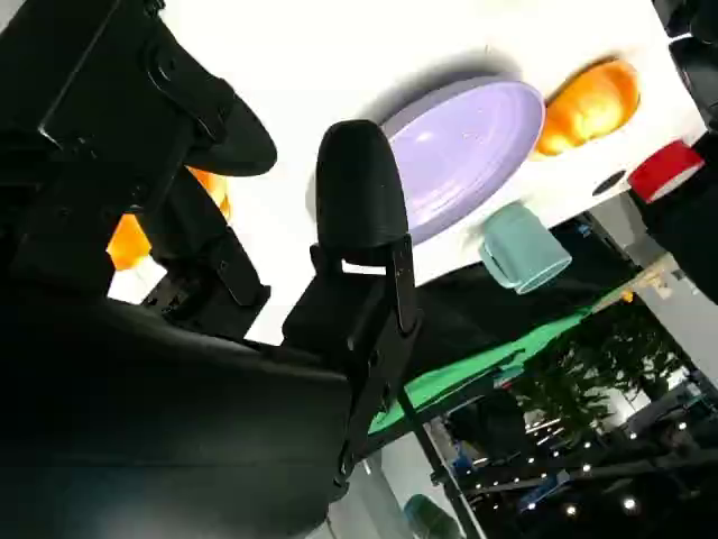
the lavender plate @ 471,147 camera range = 37.6 centimeters.
depth margin the teal mug @ 522,248 over point 567,126 = 16.5 centimeters.
estimated depth of point 469,156 = 38.7 centimeters.
Euclidean point 588,166–point 583,368 = 381.7 centimeters.
point 407,153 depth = 33.8 centimeters.
point 673,522 camera range = 381.1 centimeters.
the lavender plate @ 471,147 / point 493,60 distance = 9.2 centimeters.
the teal mug @ 522,248 / point 407,153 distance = 25.6 centimeters.
